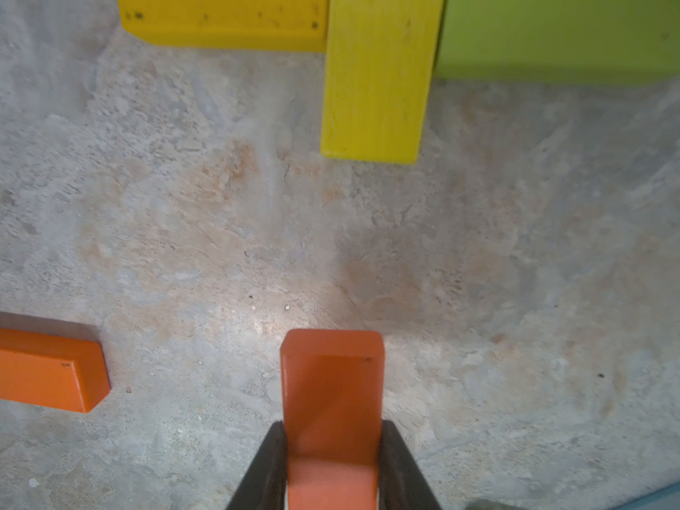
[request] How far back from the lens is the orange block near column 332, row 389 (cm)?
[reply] 7.9 cm
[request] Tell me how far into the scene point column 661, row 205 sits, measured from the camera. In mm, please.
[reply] 99 mm
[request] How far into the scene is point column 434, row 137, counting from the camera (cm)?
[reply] 10.0 cm
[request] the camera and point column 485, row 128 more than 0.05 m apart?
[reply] yes
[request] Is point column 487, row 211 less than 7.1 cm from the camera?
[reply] no
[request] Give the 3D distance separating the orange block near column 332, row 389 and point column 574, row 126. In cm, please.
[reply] 10.7 cm
